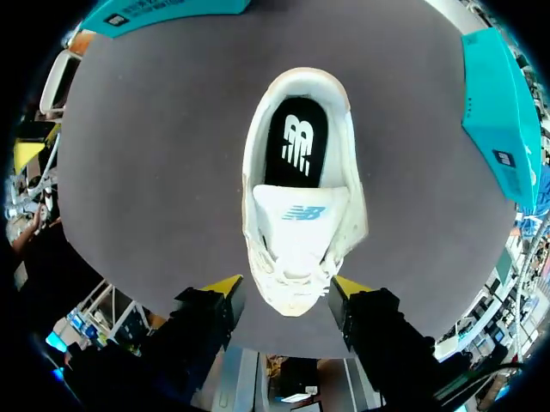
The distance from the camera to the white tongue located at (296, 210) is 12 cm.
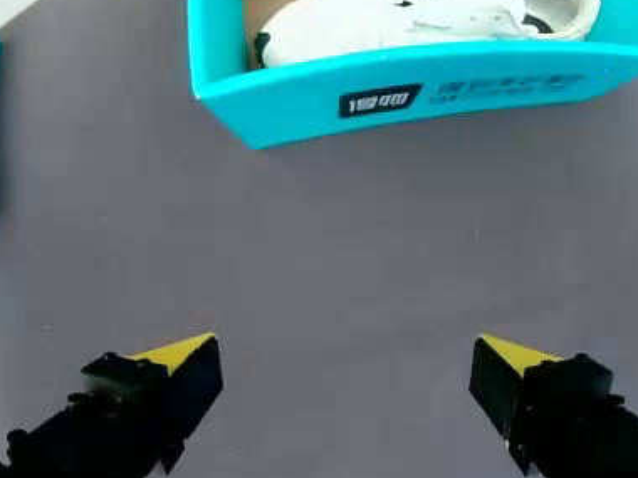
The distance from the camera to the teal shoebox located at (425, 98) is 24 cm.
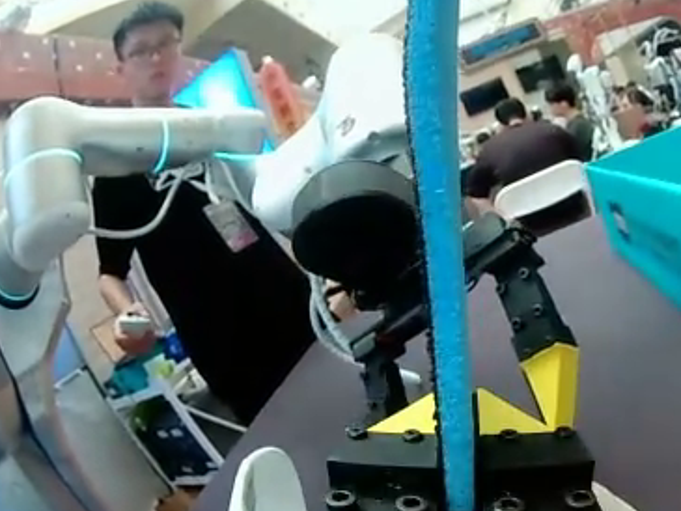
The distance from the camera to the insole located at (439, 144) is 6 cm.
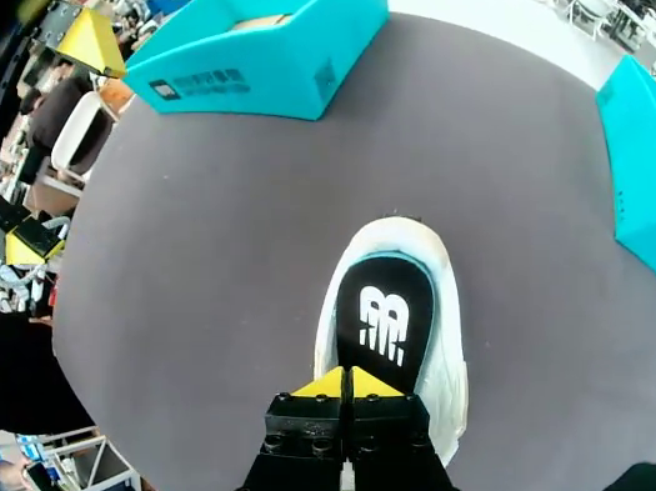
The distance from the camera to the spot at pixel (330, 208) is 26 cm.
